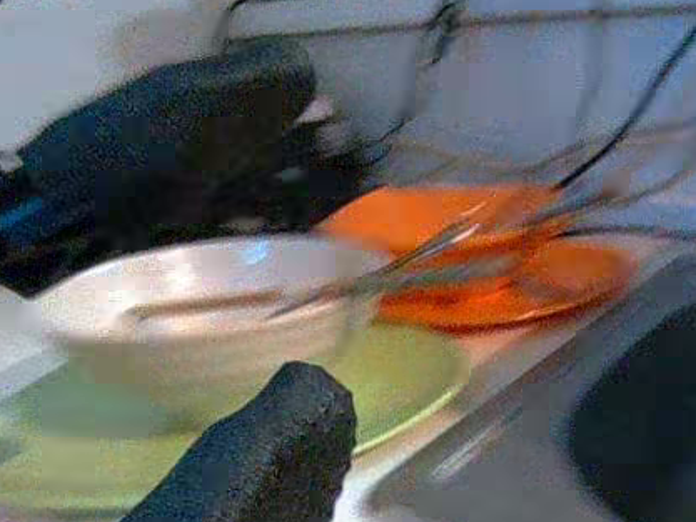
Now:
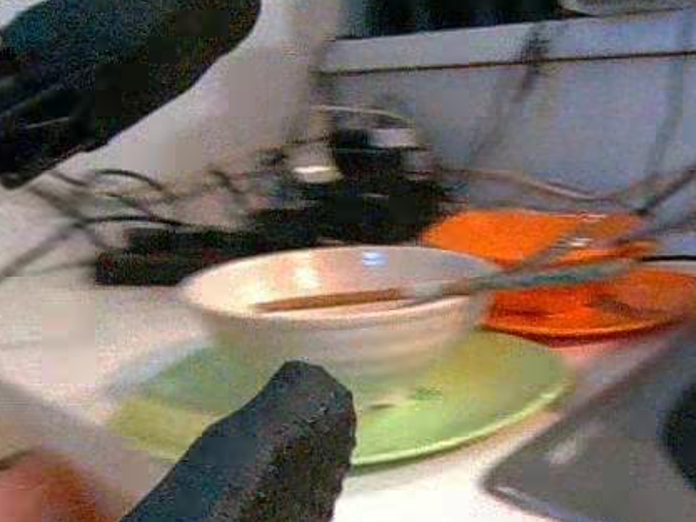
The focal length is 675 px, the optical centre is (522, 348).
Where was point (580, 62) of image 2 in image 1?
[495, 24]
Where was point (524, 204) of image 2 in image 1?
[444, 178]
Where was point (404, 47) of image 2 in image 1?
[312, 9]
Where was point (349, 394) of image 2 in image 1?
on the gripper
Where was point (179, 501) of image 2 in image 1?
on the gripper
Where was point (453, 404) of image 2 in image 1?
hidden
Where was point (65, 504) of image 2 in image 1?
out of view
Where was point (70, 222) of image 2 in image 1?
out of view
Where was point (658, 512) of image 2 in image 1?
out of view
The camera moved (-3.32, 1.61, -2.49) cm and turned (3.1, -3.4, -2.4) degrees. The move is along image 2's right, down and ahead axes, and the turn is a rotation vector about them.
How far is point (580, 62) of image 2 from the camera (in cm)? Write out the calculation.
Same point in image 1: (495, 24)
Lens distortion: small
With the camera's turn undone = (495, 24) rotated by (-3.1, 3.4, 2.4) degrees = (548, 68)
Disparity in x = 548 - 580 = -32 px
Pixels from centre = 548 - 522 = 26 px
Depth = (focal length · move right - pixels from centre · move ahead) / disparity = (675 · (-3.32) - 26 · (-2.49)) / (-32) = (-2241 - (-64.74)) / (-32) = -2176.26 / (-32) = 68.0 cm
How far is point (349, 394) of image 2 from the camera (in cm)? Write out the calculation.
Same point in image 1: it moves with the camera, so can't triangulate
Depth by eye ≈ 9.8 cm
